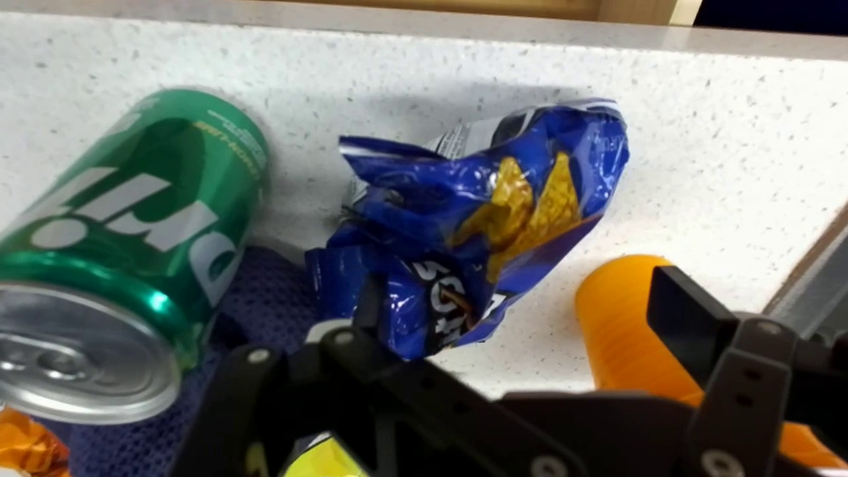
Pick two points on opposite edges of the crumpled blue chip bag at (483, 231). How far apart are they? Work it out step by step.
True size ≈ 11.7 cm
Endpoints: (305, 259), (604, 213)
Apparent size = √((604 − 305)² + (259 − 213)²) = 303 px
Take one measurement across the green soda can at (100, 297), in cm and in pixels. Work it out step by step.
True size ≈ 11.2 cm
Endpoints: (54, 420), (181, 89)
Apparent size = √((181 − 54)² + (420 − 89)²) = 355 px
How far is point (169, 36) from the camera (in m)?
0.170
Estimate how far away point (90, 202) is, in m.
0.124
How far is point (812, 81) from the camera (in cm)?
20.0
